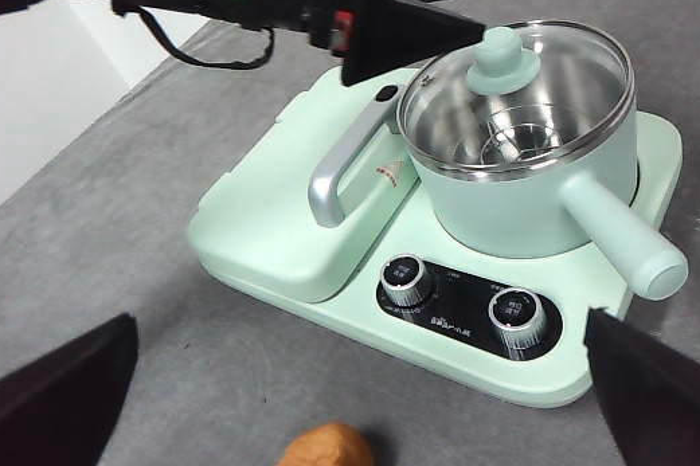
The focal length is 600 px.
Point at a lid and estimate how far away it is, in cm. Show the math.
Location: (527, 100)
Edge pixels: (404, 136), (627, 62)
Size in the image = sqrt((627 - 404)^2 + (136 - 62)^2) = 235 px
Physical size ≈ 15.2 cm
Distance from the camera = focal length * physical size / size in the image = 600 * 15.2 / 235 = 38.8 cm
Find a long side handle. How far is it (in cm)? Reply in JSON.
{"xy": [380, 113], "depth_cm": 48.7}
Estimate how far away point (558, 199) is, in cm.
37.8
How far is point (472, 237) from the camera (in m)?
0.43
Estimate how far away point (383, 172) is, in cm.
49.1
